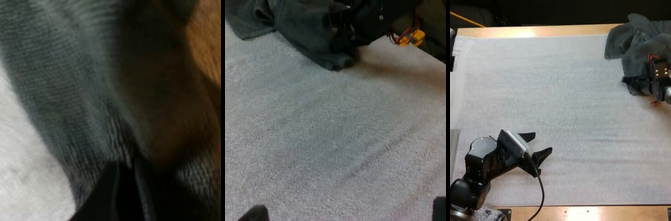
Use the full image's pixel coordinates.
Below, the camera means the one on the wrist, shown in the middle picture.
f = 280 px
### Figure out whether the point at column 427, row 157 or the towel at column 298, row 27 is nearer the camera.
the point at column 427, row 157

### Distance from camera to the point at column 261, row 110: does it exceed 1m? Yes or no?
no

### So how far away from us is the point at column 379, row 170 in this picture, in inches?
15.1in

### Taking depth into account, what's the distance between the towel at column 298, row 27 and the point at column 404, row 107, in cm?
24.4cm

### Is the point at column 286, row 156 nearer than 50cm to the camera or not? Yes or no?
yes

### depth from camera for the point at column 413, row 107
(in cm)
49.8cm

